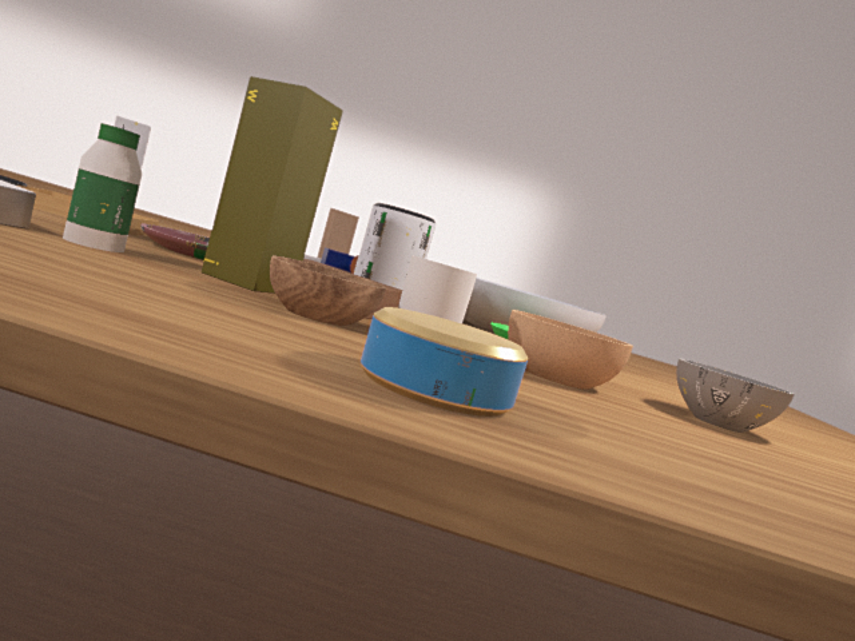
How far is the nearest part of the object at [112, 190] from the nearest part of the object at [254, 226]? ~2.5 inches
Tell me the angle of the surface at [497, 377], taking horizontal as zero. ~90 deg
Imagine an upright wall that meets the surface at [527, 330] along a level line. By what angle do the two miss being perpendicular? ~84 deg
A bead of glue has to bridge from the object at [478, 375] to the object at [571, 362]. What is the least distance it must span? ~4.7 inches
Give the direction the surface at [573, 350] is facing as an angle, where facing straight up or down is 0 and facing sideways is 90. ~80 deg
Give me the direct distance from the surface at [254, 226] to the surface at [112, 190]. ~4.5 inches
